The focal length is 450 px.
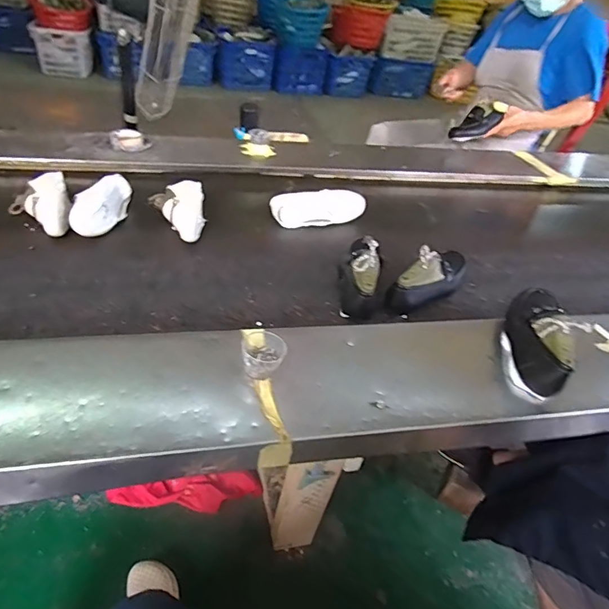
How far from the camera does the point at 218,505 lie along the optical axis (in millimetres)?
1180

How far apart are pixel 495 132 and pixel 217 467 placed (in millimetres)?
1566

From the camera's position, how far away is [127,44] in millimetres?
1348

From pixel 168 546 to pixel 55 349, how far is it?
735 millimetres

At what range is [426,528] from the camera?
4.096 ft

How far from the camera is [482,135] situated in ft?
5.44

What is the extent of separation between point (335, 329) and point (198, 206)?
1.499ft

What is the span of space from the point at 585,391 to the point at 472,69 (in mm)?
1672

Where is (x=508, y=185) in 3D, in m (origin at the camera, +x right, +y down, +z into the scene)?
(0.670, -0.389, 1.593)

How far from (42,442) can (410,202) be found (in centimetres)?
109.8

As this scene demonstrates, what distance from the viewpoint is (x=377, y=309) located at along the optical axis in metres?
0.90

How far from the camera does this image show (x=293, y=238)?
107.2 cm

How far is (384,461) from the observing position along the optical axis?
1.43 m

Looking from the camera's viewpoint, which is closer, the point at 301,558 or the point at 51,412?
the point at 51,412

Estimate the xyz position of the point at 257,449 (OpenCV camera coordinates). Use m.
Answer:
(-0.064, 0.192, 0.571)

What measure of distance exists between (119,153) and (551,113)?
149.8cm

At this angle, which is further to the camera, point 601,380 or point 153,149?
point 153,149

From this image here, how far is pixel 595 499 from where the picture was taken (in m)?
0.80

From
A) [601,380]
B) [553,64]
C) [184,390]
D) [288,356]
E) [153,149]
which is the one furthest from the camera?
[553,64]

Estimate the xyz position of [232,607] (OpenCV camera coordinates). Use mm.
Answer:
(-178, 734, 1022)

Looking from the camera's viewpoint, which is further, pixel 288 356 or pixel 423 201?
pixel 423 201

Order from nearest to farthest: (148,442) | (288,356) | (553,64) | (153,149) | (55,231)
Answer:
(148,442)
(288,356)
(55,231)
(153,149)
(553,64)

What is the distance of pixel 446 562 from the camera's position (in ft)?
3.88
